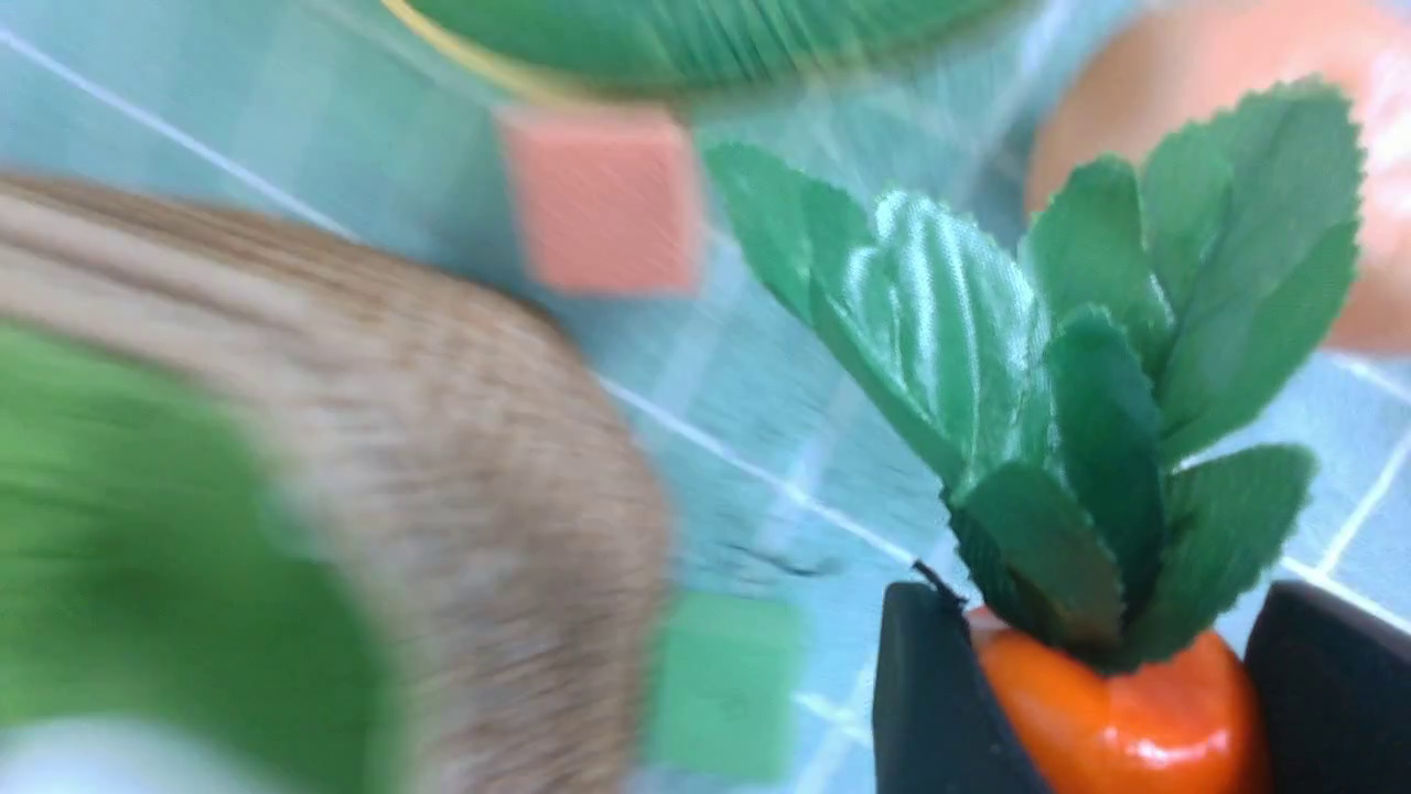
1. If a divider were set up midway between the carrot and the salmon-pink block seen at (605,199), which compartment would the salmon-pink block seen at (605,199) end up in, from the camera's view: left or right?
left
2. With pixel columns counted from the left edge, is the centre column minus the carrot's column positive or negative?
negative
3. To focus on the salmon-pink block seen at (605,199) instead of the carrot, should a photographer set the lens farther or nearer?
farther
